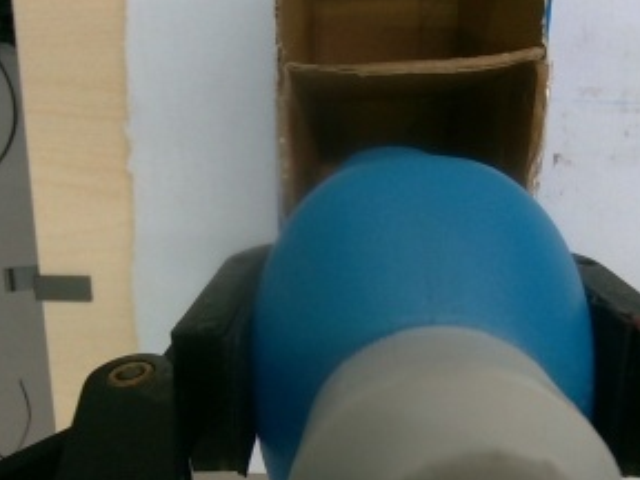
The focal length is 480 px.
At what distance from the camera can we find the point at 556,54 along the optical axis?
1.056 feet

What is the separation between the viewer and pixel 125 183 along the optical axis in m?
0.390

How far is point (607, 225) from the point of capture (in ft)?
1.089

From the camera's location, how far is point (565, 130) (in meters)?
0.326

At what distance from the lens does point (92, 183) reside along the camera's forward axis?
0.393 meters

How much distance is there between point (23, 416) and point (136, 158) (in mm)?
1187

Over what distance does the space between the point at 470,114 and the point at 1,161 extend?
1.215 meters

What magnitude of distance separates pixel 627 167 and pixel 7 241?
4.238 ft

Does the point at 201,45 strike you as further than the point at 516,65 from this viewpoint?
Yes

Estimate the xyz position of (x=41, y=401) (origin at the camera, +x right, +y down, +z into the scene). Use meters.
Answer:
(-0.693, 0.403, 1.251)

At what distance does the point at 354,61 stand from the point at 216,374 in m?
0.299

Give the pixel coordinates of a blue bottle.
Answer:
(423, 283)

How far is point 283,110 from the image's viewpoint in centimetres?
18.5

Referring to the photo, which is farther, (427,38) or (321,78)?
(427,38)

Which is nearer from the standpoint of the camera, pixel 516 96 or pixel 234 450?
pixel 234 450

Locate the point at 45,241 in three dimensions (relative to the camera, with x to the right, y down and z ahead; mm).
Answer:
(-219, 1, 406)

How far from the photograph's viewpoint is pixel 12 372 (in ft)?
4.083

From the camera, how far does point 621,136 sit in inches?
12.77
